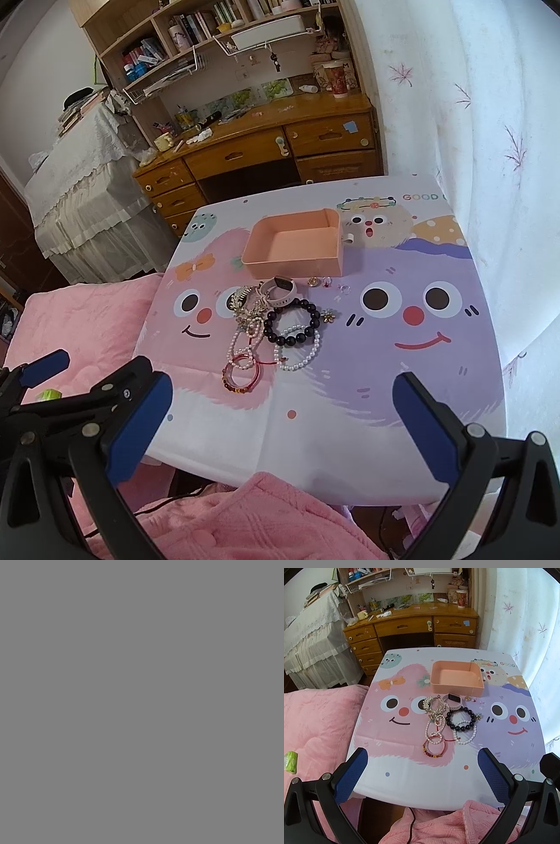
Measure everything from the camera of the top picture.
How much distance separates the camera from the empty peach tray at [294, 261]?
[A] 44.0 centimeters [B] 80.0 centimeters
[A] 44.0 centimeters
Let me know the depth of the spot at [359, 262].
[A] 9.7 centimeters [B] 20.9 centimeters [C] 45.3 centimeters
[C] 45.3 centimeters
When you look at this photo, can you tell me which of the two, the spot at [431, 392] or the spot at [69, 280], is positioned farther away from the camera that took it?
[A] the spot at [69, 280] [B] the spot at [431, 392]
[A] the spot at [69, 280]
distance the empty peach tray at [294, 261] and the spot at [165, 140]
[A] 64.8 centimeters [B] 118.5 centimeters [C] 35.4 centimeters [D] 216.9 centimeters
[B] 118.5 centimeters
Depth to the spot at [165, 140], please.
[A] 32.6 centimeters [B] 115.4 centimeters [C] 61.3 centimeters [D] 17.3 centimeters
[B] 115.4 centimeters
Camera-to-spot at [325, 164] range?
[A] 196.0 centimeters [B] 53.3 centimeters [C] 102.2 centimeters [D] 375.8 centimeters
[C] 102.2 centimeters
